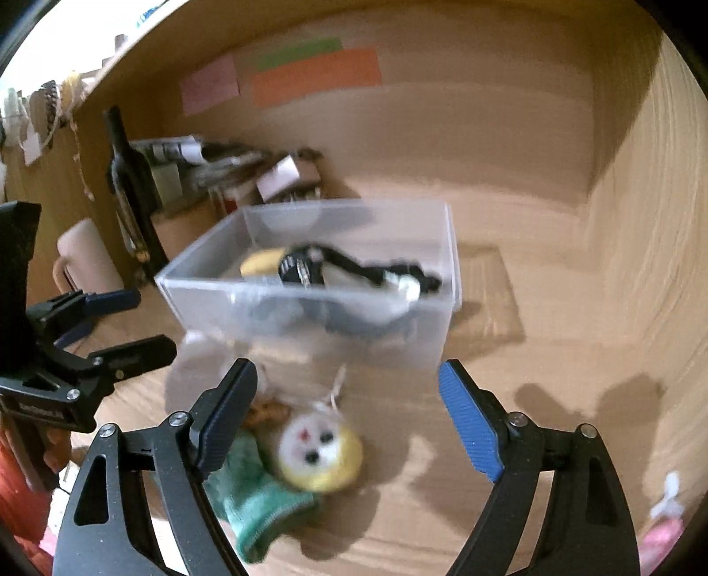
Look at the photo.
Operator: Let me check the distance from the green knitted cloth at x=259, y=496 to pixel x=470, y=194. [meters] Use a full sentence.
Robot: The green knitted cloth at x=259, y=496 and pixel x=470, y=194 sit about 0.414 m from each other.
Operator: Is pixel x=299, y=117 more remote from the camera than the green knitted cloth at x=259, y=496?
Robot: Yes
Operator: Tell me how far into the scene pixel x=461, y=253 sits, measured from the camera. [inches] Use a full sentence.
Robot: From the lens, pixel x=461, y=253 is about 12.3 in away.
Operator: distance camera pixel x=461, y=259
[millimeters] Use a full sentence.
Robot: Looking through the camera, pixel x=461, y=259 is about 304 mm away.
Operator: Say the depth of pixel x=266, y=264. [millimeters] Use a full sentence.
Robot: From where the picture was taken, pixel x=266, y=264 is about 278 mm away.
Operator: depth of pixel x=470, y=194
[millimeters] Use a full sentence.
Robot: Pixel x=470, y=194 sits 352 mm from the camera.
